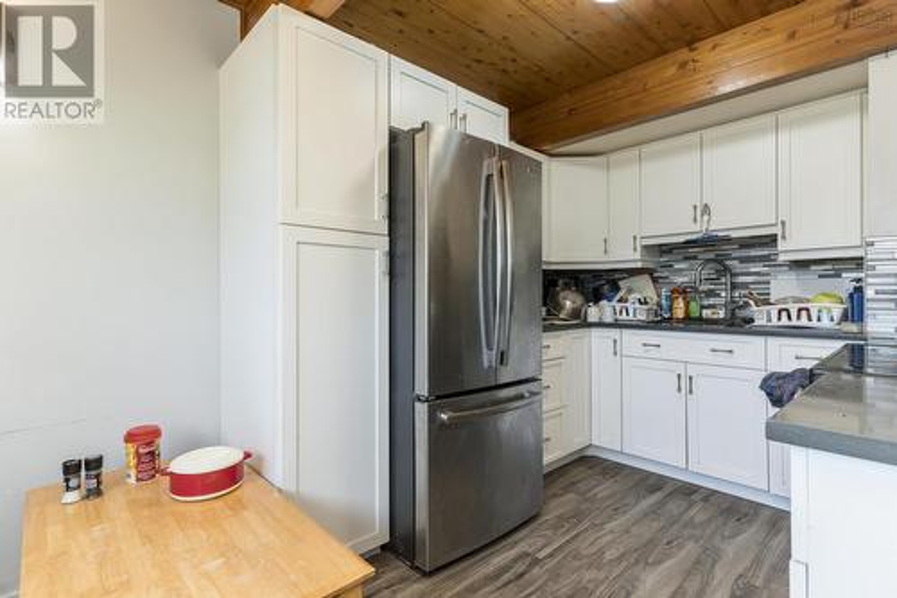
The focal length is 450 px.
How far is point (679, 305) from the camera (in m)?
3.102
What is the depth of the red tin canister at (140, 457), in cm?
163.7
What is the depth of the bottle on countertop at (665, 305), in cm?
320.7
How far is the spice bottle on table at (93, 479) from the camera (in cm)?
150.7
